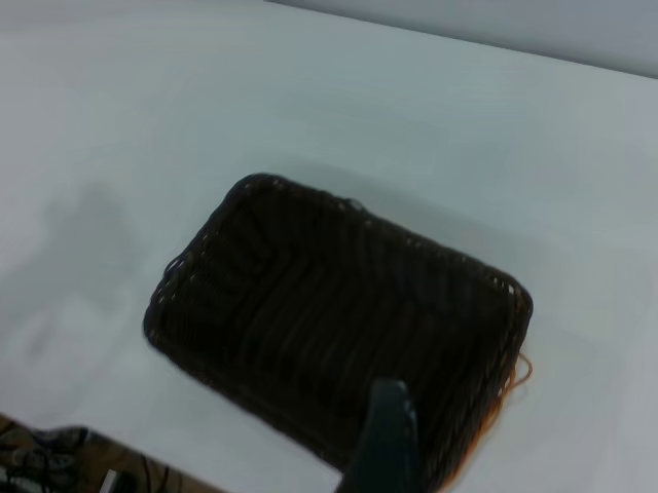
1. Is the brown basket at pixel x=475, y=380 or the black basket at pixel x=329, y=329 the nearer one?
the brown basket
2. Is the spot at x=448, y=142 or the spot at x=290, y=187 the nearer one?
the spot at x=290, y=187
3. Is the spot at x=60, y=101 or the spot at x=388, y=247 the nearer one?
the spot at x=388, y=247
